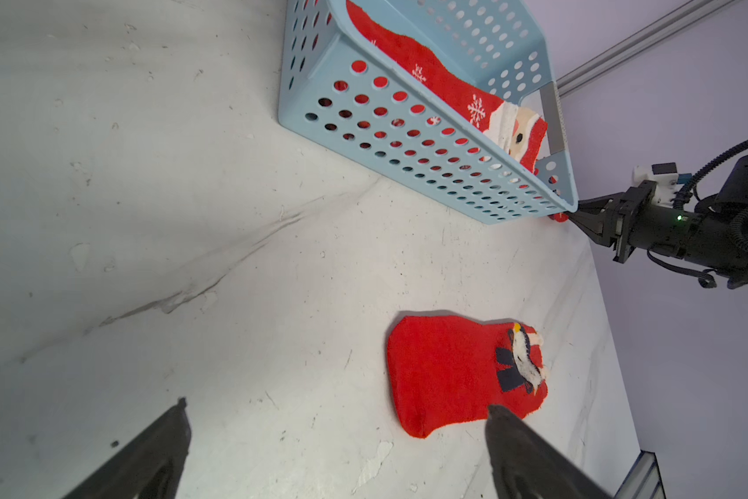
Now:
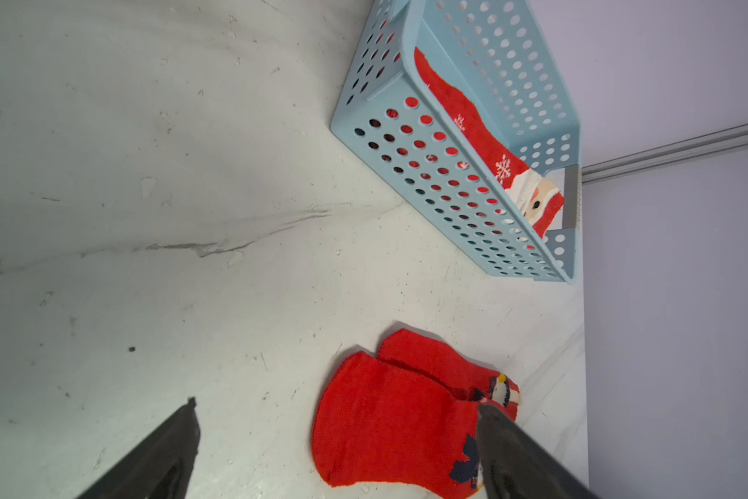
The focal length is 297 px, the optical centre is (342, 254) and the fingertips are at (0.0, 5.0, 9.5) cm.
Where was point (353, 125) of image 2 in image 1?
[303, 111]
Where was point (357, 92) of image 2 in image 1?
[297, 72]
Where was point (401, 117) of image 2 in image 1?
[352, 86]
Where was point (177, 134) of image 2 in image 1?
[99, 183]
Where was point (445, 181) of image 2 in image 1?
[418, 143]
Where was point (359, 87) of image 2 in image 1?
[297, 66]
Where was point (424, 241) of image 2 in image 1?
[411, 212]
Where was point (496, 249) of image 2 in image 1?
[489, 197]
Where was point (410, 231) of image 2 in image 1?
[394, 205]
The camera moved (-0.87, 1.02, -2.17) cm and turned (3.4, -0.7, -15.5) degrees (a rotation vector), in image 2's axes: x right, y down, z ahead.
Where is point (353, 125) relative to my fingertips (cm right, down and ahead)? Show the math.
In image 1: (303, 111)
Lens distortion: small, but non-square pixels can throw off triangulation
Depth by eye ≈ 20.9 cm
Right of the camera ≈ 0.8 cm
Down from the camera ≈ -8.5 cm
Offset = (right, down, depth) − fingertips = (0.8, -8.5, 20.9) − (0.0, 5.0, 9.5) = (0.8, -13.5, 11.4) cm
Between the fingers? no
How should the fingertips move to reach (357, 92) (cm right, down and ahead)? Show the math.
In image 1: (297, 72)
Lens distortion: small, but non-square pixels can throw off triangulation
Depth by eye ≈ 20.2 cm
Right of the camera ≈ 1.1 cm
Down from the camera ≈ -10.4 cm
Offset = (right, down, depth) − fingertips = (1.1, -10.4, 20.2) − (0.0, 5.0, 9.5) = (1.1, -15.4, 10.7) cm
Between the fingers? no
